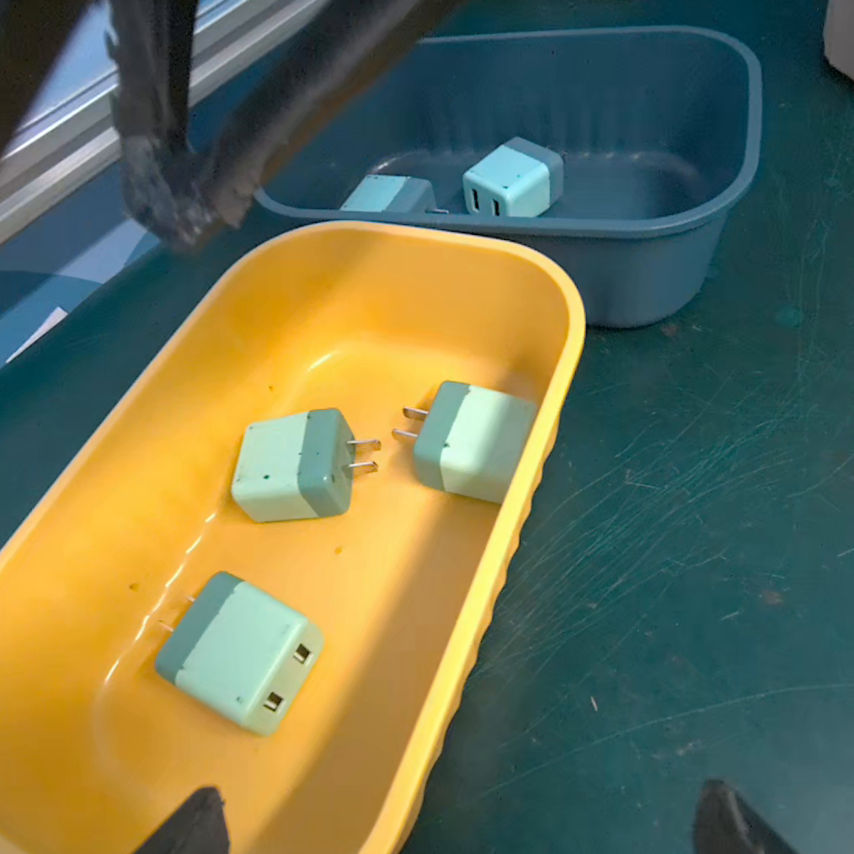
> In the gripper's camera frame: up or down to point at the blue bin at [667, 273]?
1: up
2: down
1
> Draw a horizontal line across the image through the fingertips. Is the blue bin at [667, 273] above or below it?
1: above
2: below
1
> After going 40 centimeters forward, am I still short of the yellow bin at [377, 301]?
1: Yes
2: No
2
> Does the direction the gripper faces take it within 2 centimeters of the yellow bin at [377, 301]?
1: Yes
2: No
2
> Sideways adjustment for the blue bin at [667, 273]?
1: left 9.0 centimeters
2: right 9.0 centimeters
2
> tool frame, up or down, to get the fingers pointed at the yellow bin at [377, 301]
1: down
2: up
2
